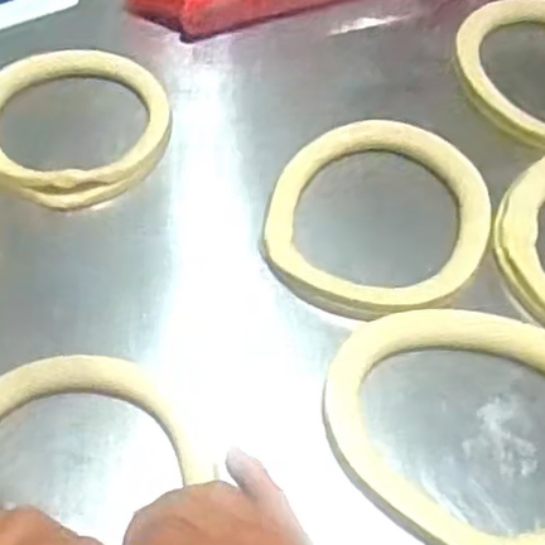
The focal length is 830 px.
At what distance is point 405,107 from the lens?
2.294 feet

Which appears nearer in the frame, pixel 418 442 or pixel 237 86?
pixel 418 442

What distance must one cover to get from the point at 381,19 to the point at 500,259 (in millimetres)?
285

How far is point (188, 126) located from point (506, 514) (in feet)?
1.211

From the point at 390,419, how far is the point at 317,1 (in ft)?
1.334

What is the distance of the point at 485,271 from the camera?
1.910ft

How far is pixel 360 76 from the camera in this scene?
0.721 metres

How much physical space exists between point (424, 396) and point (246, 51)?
361mm

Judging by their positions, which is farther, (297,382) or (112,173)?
(112,173)

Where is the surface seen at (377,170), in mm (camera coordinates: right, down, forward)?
(76, -74, 618)

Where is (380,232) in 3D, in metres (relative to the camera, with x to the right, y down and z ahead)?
(0.074, -0.027, 0.586)

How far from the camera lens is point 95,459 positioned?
470mm

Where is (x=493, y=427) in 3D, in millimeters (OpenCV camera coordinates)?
(132, 93, 509)

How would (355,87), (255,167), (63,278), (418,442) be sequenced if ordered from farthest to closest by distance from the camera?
1. (355,87)
2. (255,167)
3. (63,278)
4. (418,442)

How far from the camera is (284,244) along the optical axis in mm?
569

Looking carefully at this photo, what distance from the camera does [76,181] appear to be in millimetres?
583

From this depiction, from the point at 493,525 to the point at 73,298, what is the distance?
294 mm

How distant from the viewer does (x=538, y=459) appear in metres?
0.498

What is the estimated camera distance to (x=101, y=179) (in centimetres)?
59.1

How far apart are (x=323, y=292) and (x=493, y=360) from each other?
0.380 feet

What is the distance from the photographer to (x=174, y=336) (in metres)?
0.540

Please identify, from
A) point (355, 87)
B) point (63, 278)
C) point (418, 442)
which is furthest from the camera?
point (355, 87)

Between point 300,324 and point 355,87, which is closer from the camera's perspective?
point 300,324
